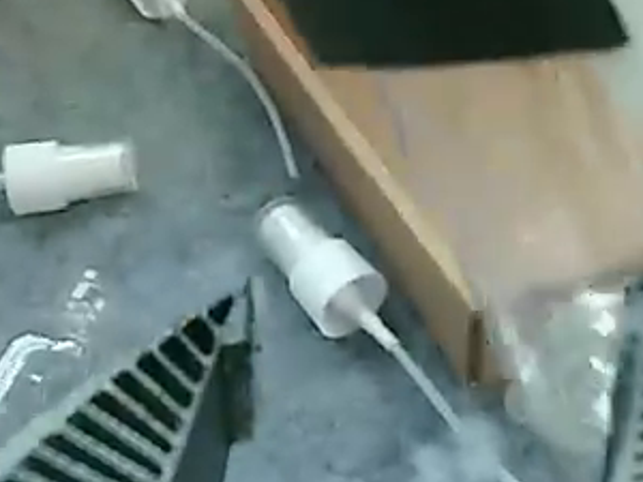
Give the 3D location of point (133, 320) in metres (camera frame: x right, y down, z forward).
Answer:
(-0.056, 0.024, 0.291)

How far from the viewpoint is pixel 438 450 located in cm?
25.9

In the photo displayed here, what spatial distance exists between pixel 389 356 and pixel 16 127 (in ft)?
0.540

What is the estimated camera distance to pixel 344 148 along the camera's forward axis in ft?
0.904

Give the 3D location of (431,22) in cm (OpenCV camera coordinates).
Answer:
(1.2, -2.4, 10.7)

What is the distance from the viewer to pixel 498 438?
26.0 cm

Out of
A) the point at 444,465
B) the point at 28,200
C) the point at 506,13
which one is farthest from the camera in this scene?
the point at 28,200

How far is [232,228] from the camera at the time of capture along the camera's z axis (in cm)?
30.9

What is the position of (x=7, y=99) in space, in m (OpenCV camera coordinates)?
(-0.118, -0.053, 0.355)

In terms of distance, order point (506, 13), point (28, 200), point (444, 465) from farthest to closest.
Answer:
point (28, 200) → point (444, 465) → point (506, 13)

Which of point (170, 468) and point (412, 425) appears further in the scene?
point (412, 425)

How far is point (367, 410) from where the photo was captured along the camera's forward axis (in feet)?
0.877

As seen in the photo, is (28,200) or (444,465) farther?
(28,200)

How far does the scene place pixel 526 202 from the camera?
0.302m

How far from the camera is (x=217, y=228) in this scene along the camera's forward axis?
1.014ft

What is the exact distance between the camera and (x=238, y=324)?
0.129 meters

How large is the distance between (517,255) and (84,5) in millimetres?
206

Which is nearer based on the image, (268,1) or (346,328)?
(346,328)

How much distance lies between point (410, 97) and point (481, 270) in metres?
0.076

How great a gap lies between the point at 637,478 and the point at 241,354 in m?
0.052

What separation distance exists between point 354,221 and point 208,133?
0.223 ft

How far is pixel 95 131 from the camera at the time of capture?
34.1cm

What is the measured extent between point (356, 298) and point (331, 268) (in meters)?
0.011
